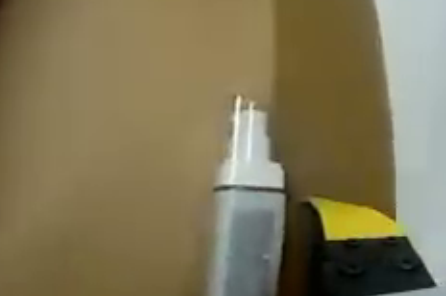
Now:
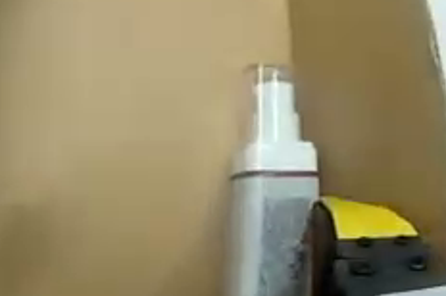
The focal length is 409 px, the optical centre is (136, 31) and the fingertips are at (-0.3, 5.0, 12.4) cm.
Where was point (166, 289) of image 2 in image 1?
[150, 287]
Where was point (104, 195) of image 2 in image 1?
[101, 200]
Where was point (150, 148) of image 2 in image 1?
[144, 162]
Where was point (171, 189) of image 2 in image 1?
[160, 199]
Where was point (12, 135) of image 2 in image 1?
[23, 144]
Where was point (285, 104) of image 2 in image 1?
[258, 130]
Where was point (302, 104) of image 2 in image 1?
[274, 131]
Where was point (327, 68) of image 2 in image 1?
[302, 101]
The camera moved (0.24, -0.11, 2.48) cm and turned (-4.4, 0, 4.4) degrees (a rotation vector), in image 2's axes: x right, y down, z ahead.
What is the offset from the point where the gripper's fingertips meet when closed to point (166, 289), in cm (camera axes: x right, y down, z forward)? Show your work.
Match in image 1: (150, 287)
Lens distortion: noticeable, but triangulation still works here
Corrected for the turn = (150, 287) rotated by (4.4, 0, -4.4) degrees = (167, 244)
Shift in y = 244 − 289 = -45 px
Pixels from centre = 244 − 31 = 213 px
Depth = (focal length × move down − pixels from centre × move ahead) / shift = (409 × (-0.11) − 213 × 2.48) / (-45) = (-44.99 − 528.24) / (-45) = -573.23 / (-45) = 12.7 cm
Right of the camera ≈ 1.1 cm
Down from the camera ≈ 9.4 cm
From the fingertips = (right, down, depth) − fingertips = (1.1, 9.4, 12.7) − (-0.3, 5.0, 12.4) = (1.4, 4.4, 0.3) cm
Would closing now pinch that exact spot? no
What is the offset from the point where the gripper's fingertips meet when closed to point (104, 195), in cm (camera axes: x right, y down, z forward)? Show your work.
Match in image 1: (101, 200)
Lens distortion: too large to triangulate
Depth by eye ≈ 14.5 cm
Right of the camera ≈ -1.2 cm
Down from the camera ≈ 6.2 cm
From the fingertips = (right, down, depth) − fingertips = (-1.2, 6.2, 14.5) − (-0.3, 5.0, 12.4) = (-0.9, 1.2, 2.1) cm
Would closing now pinch that exact spot? no
